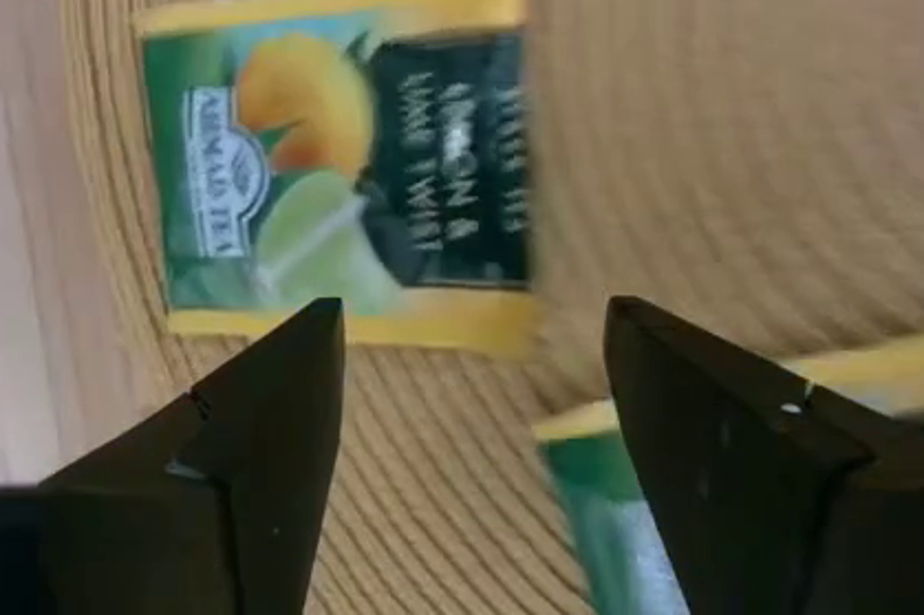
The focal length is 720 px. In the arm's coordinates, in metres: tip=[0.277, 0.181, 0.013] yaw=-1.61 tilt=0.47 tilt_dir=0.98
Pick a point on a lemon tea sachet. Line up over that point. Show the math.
Lemon tea sachet: at (334, 87)
Where the gripper would land: (518, 313)
Gap right in the image: about -0.036 m
Gap up in the image: about 0.039 m
Image right, in the arm's axes = (cos(yaw), sin(yaw)) = (cos(-1.61), sin(-1.61)) = (-0.039, -0.999)
Image up, in the arm's axes = (-sin(yaw), cos(yaw)) = (0.999, -0.039)
Move = gap right * image right + gap up * image up = -0.036 * (-0.039, -0.999) + 0.039 * (0.999, -0.039) = (0.040, 0.034) m
New position = tip + move = (0.277, 0.181) + (0.040, 0.034) = (0.317, 0.215) m
Length of the move = sqrt(0.040^2 + 0.034^2) = 0.052 m
Already lined up (within 0.02 m)? 0.052 >= 0.02, so no
